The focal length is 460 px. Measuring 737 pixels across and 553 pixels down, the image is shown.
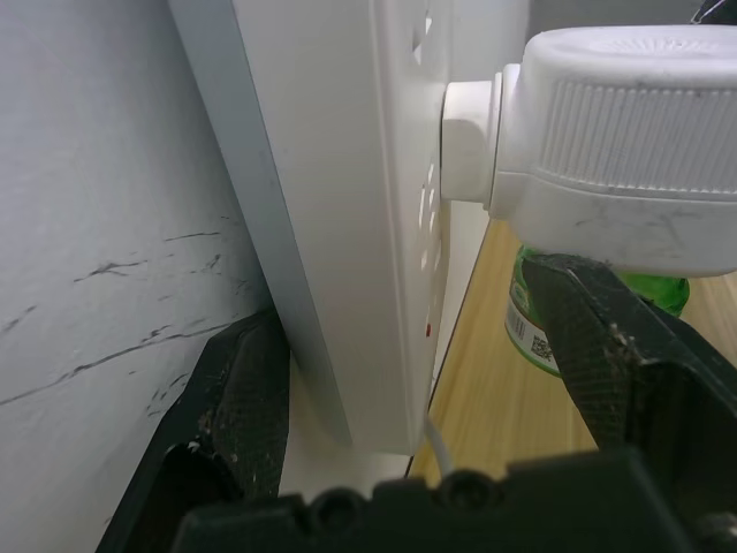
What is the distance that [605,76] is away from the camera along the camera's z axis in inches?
2.84

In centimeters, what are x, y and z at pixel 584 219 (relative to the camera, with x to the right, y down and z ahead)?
(4.2, -1.1, 8.9)

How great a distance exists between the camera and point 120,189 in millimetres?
67

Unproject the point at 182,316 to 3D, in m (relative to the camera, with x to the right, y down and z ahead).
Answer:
(-0.033, 0.007, 0.080)

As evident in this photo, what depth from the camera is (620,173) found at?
0.268 feet

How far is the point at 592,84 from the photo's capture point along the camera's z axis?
7.2cm

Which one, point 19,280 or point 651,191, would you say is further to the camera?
point 651,191

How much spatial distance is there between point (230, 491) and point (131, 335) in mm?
29

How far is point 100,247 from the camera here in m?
0.066

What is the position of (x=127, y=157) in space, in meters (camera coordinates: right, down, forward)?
(-0.036, -0.018, 0.067)

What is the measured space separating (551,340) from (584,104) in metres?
0.042

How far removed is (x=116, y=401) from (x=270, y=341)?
2.7 cm

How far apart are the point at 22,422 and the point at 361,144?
5.9cm

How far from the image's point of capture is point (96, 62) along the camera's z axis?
0.201ft

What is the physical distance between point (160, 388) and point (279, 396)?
2.1 centimetres

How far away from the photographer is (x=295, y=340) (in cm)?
9.1

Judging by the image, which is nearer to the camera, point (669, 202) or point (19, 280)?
point (19, 280)

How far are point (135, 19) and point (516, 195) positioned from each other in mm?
72

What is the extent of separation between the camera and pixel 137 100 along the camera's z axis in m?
0.067

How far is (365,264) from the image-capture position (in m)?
0.075
